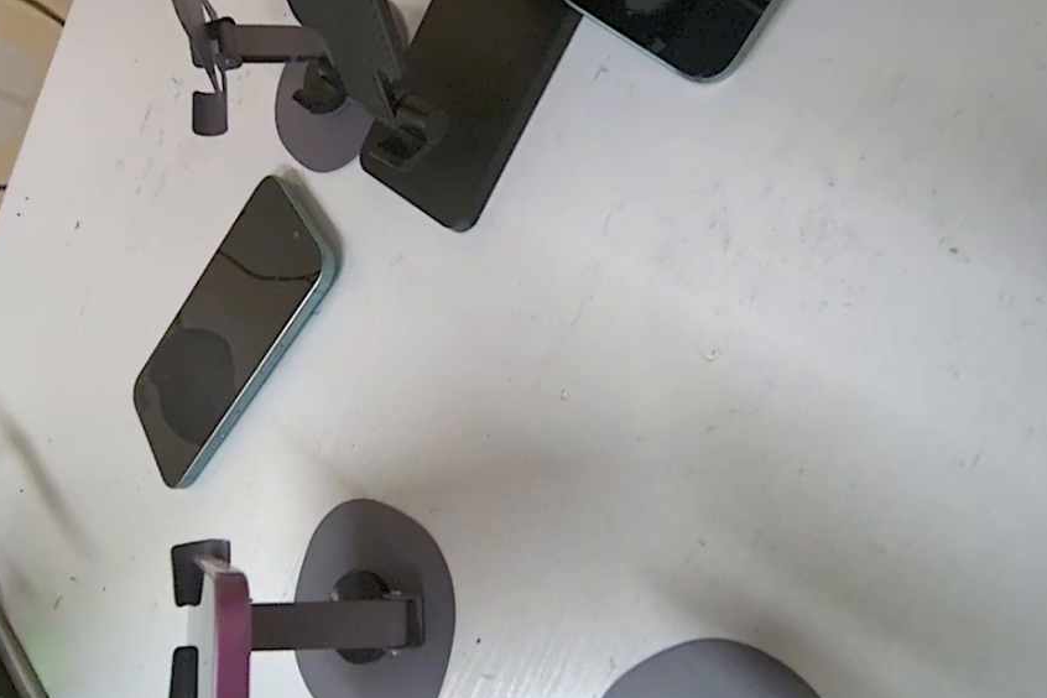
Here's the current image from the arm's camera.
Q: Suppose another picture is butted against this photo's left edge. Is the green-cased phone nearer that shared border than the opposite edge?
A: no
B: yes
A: B
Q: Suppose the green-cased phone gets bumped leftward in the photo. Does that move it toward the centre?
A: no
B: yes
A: A
